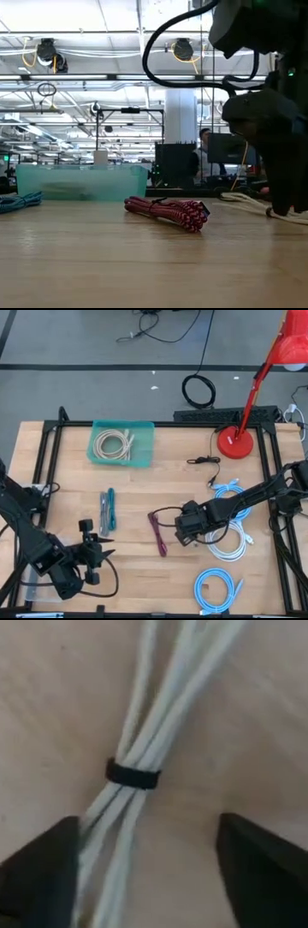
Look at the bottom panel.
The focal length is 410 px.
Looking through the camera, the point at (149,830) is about 10.3 cm away.
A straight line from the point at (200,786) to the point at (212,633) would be 3.5 cm long.
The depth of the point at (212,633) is 8.8 cm.
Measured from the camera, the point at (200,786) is 9.9 cm away.
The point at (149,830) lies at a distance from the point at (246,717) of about 3.6 cm.
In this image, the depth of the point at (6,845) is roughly 10.6 cm.
